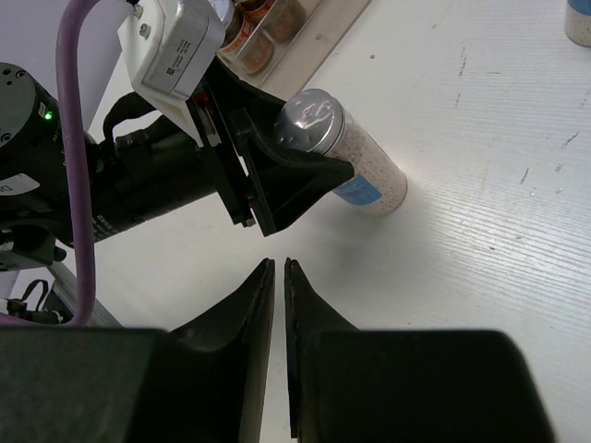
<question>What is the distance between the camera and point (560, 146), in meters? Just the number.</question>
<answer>0.30</answer>
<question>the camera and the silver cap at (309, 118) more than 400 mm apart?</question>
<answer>Nope.</answer>
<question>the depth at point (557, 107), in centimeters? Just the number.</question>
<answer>31</answer>
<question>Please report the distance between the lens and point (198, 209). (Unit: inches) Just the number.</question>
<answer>22</answer>
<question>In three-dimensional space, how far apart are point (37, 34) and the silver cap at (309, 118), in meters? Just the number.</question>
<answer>0.84</answer>
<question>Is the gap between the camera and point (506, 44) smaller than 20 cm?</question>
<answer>Nope.</answer>
